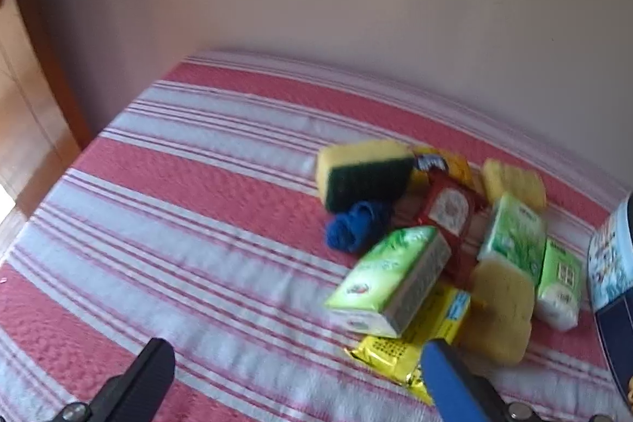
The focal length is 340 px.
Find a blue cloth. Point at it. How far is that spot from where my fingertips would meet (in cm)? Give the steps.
Where the fingertips would meet: pixel (295, 339), depth ≈ 13.1 cm
Blue cloth: pixel (357, 225), depth ≈ 21.8 cm
Forward = object depth - fingertip depth = 21.8 - 13.1 = 8.7 cm
Right of the fingertips ≈ 4.1 cm
Down from the fingertips ≈ -5.2 cm
Straight-line distance = √(forward² + right² + down²) = √(8.7² + 4.1² + (-5.2)²) = 10.9 cm
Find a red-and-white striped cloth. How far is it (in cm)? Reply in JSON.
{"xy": [197, 232], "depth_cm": 25.0}
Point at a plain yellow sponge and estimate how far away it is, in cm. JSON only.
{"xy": [498, 314], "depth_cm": 19.4}
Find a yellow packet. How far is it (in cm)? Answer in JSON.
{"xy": [409, 342], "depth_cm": 17.9}
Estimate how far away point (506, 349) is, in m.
0.183
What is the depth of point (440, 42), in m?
0.316
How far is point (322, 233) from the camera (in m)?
0.251
